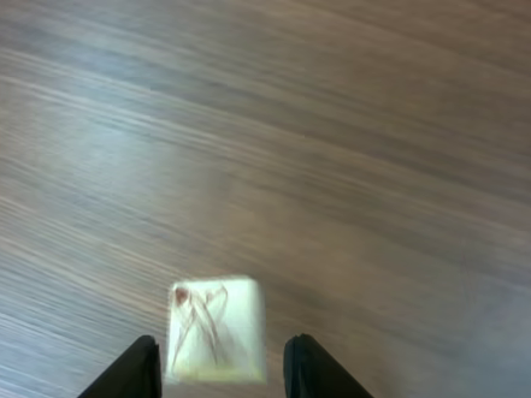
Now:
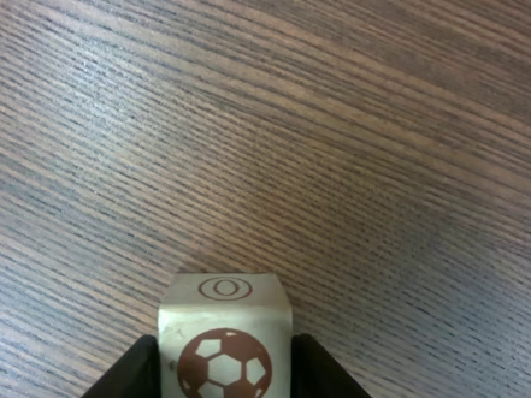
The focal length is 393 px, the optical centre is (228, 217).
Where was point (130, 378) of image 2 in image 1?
on the gripper
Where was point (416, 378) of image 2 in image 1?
[234, 265]
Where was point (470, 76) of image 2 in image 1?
[236, 102]
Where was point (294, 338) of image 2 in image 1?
on the gripper
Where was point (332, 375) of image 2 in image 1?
on the gripper
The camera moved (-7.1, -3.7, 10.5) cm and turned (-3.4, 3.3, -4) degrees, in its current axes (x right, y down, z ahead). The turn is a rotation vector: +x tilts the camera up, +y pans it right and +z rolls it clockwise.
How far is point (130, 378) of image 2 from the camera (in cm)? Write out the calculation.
Match in image 1: it moves with the camera, so can't triangulate
Depth ≈ 7.1 cm
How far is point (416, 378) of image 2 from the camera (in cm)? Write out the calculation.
Match in image 1: (234, 265)
Lens distortion: small
With the camera's turn undone = (234, 265) rotated by (3.4, -3.3, 4) degrees = (209, 241)
Disparity in x = 209 - 416 = -207 px
Pixels from centre = 209 - 228 = -19 px
Depth = (focal length * move right - pixels from centre * move ahead) / disparity = (393 * (-7.1) - (-19) * 10.5) / (-207) = (-2790.3 - (-199.5)) / (-207) = -2590.8 / (-207) = 12.5 cm
